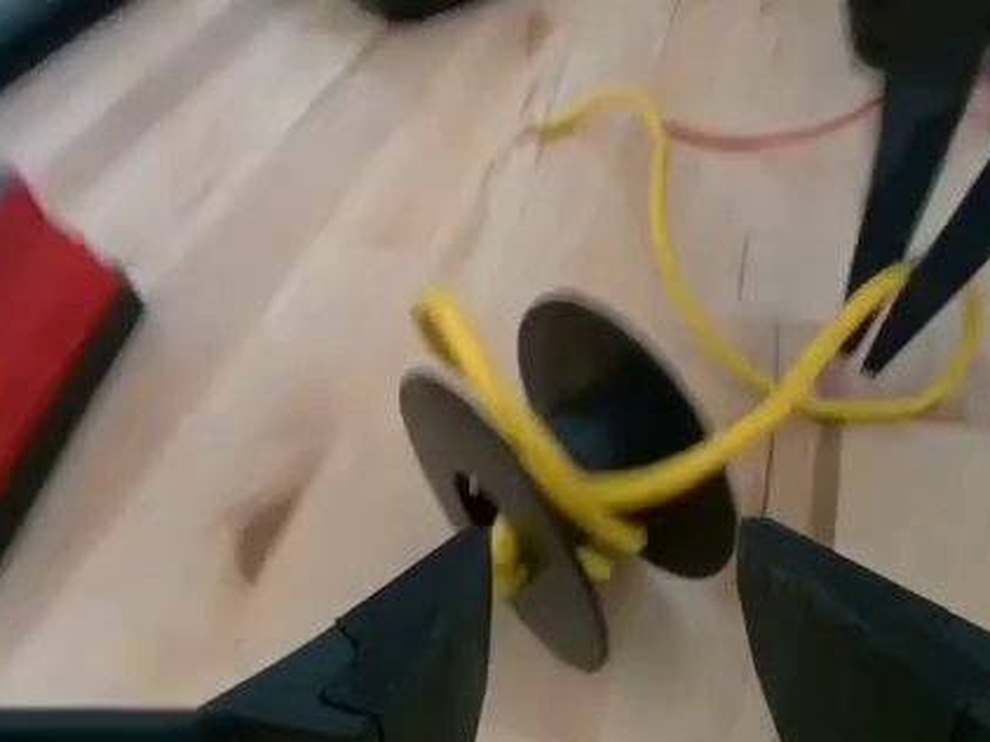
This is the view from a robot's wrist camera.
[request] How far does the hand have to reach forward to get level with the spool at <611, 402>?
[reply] Approx. 5.3 centimetres
